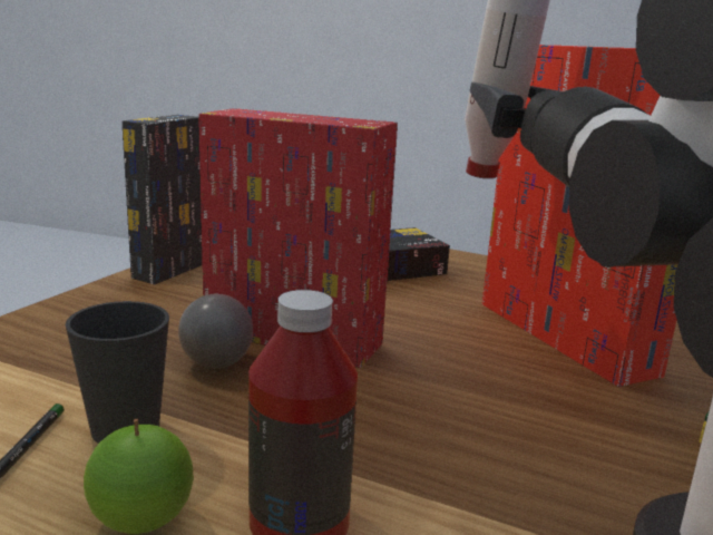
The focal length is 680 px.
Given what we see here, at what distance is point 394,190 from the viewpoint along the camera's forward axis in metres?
2.862

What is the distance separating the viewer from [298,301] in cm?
37.4

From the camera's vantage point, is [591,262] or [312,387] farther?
[591,262]

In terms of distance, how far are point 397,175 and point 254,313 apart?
2.245 m

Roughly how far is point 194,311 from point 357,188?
0.175 metres

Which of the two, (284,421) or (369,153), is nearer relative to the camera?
(284,421)

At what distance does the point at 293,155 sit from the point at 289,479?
0.303 metres

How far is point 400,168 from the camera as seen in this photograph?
111.38 inches

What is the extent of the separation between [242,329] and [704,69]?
1.297 ft

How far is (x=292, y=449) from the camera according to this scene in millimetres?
372

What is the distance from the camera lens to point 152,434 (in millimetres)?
400

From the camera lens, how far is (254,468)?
0.391 m

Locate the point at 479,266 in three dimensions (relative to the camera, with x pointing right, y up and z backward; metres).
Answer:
(0.165, 0.001, -0.929)

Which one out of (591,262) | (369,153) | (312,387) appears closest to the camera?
(312,387)

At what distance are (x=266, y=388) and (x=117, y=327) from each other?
197 mm

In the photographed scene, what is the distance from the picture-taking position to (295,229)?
61.0cm

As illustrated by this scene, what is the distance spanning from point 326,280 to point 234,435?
0.550 ft

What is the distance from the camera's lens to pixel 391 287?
0.837 metres

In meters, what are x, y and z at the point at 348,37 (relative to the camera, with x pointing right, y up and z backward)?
(-0.034, 0.921, -2.730)

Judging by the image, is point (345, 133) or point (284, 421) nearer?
point (284, 421)

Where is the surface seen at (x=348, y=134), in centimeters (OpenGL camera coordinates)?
(-0.7, 11.1, -56.6)

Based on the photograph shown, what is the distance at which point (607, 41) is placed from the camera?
2483 millimetres

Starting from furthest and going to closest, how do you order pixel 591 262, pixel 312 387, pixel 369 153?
pixel 591 262, pixel 369 153, pixel 312 387
